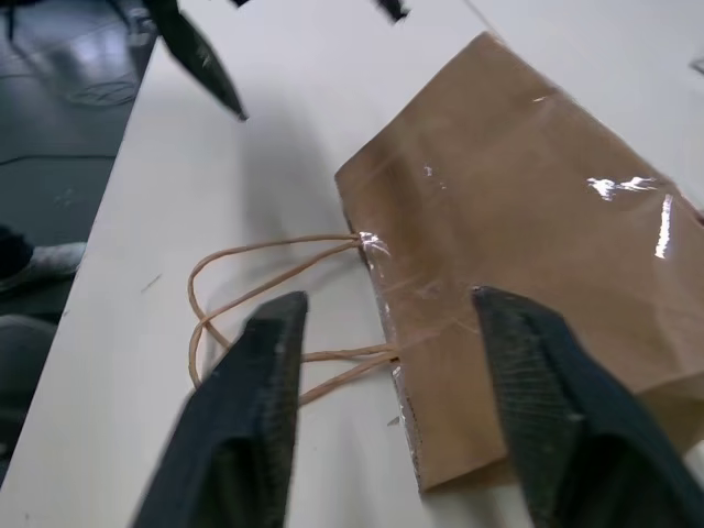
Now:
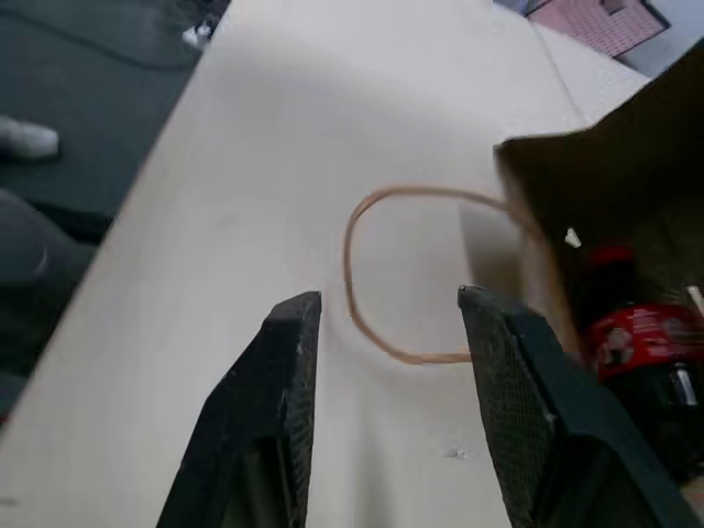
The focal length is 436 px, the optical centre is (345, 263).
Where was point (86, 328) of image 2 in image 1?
[72, 419]
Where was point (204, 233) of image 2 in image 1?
[154, 306]
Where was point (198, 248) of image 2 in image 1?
[151, 320]
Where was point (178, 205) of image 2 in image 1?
[128, 290]
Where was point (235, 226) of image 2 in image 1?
[180, 289]
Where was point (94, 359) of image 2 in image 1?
[83, 442]
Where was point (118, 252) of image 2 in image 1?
[86, 348]
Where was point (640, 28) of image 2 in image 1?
out of view
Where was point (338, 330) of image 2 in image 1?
hidden
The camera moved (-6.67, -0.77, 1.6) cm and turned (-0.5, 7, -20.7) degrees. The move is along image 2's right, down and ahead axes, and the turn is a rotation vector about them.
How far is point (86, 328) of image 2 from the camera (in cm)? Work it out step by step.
Same point in image 1: (72, 419)
Lens distortion: small
Without the rotation = (72, 419) rotated by (0.5, -7, 20.7) degrees = (-49, 303)
Shift in x = -49 - 86 = -135 px
Pixels from centre = -49 - 345 = -394 px
Depth = (focal length · move right - pixels from centre · move ahead) / shift = (436 · (-6.67) - (-394) · 1.6) / (-135) = (-2908.12 - (-630.4)) / (-135) = -2277.72 / (-135) = 16.9 cm
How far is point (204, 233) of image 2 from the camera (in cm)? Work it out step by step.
Same point in image 1: (154, 306)
Lens distortion: small
Without the rotation = (154, 306) rotated by (0.5, -7, 20.7) degrees = (85, 220)
Shift in x = 85 - 204 = -119 px
Pixels from centre = 85 - 345 = -260 px
Depth = (focal length · move right - pixels from centre · move ahead) / shift = (436 · (-6.67) - (-260) · 1.6) / (-119) = (-2908.12 - (-416)) / (-119) = -2492.12 / (-119) = 20.9 cm
